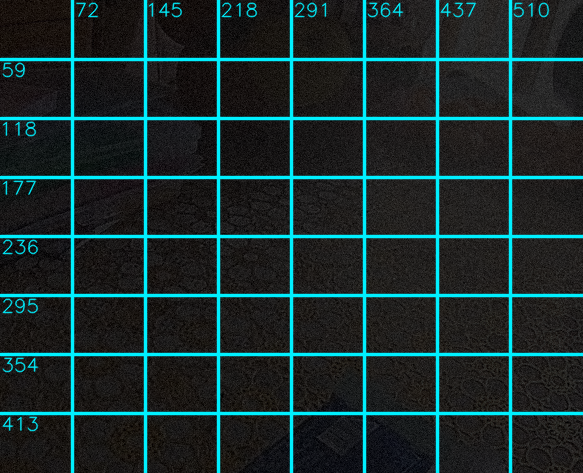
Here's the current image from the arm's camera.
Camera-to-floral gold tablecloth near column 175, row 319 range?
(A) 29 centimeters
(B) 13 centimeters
(A)
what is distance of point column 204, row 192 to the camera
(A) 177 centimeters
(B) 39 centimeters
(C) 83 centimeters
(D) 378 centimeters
(B)
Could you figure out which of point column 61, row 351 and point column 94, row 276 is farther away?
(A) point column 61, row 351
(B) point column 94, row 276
(B)
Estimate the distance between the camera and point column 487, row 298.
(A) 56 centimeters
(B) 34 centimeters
(B)
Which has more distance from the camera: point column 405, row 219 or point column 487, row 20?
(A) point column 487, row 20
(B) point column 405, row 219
(A)
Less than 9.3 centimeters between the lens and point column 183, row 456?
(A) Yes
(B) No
(B)
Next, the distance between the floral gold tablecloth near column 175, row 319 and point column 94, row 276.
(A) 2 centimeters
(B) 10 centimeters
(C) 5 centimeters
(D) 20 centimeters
(C)
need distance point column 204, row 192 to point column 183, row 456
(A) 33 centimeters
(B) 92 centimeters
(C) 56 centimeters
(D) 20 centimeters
(D)
